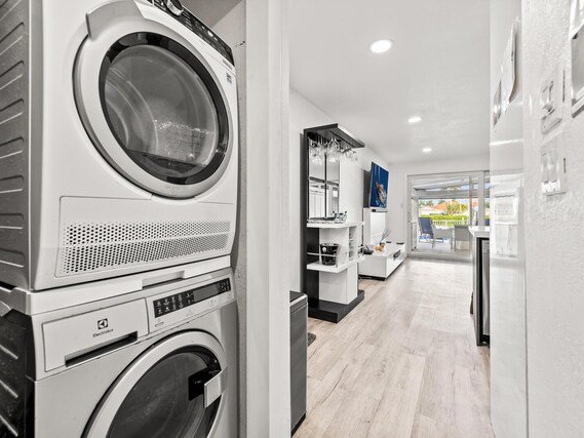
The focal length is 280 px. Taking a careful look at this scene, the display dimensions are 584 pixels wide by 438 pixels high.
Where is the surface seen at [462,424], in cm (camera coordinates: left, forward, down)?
(-92, 148, 111)

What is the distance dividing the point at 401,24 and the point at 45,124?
2.24 metres

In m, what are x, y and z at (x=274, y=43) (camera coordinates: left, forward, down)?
(0.06, 0.97, -0.61)

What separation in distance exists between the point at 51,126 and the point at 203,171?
371mm

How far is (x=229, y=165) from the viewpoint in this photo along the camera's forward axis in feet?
3.07

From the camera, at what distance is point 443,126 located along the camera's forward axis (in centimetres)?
429

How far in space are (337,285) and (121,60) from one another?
112 inches

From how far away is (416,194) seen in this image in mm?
7530

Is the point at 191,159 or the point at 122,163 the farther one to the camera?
the point at 191,159

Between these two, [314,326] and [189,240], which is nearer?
[189,240]

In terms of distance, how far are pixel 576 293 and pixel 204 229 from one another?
880 millimetres

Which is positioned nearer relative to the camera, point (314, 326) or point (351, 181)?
point (314, 326)

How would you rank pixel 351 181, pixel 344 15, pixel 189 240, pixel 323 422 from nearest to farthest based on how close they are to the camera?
1. pixel 189 240
2. pixel 323 422
3. pixel 344 15
4. pixel 351 181

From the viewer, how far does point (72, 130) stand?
1.85 ft

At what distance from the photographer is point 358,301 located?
11.1ft

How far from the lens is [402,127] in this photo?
4372 millimetres

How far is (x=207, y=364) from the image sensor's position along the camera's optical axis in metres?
0.89

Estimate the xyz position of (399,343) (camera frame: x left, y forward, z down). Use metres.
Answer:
(-0.94, 2.39, 1.08)

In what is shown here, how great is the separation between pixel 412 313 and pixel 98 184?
10.7ft

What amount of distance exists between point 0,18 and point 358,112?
3649 mm

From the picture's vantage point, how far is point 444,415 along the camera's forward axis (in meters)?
1.54

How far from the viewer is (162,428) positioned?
2.65 ft

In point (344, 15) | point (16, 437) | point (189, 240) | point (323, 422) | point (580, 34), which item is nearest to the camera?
point (580, 34)
